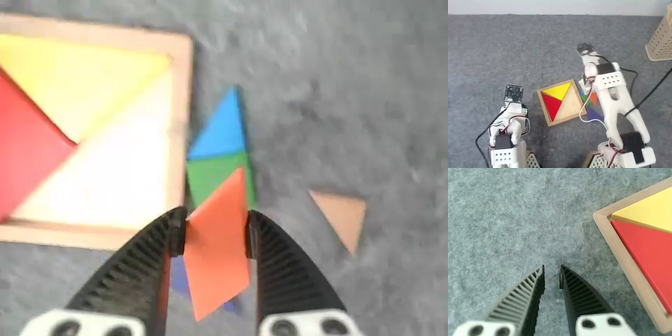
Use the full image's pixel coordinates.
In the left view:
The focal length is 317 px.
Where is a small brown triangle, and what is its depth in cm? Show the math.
Position in the image: (343, 216)
Endpoints: (329, 223), (363, 200)
Span in pixels = sqrt((363 - 329)^2 + (223 - 200)^2) = 41 px
Real span: about 2.4 cm
Depth = focal length * real span / span in pixels = 317 * 2.4 / 41 = 18.6 cm
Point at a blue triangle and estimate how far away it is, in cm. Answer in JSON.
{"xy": [220, 129], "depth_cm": 17.0}
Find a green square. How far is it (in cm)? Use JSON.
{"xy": [210, 178], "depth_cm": 17.5}
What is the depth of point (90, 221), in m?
0.185
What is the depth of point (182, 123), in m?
0.166
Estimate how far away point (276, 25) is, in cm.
16.2
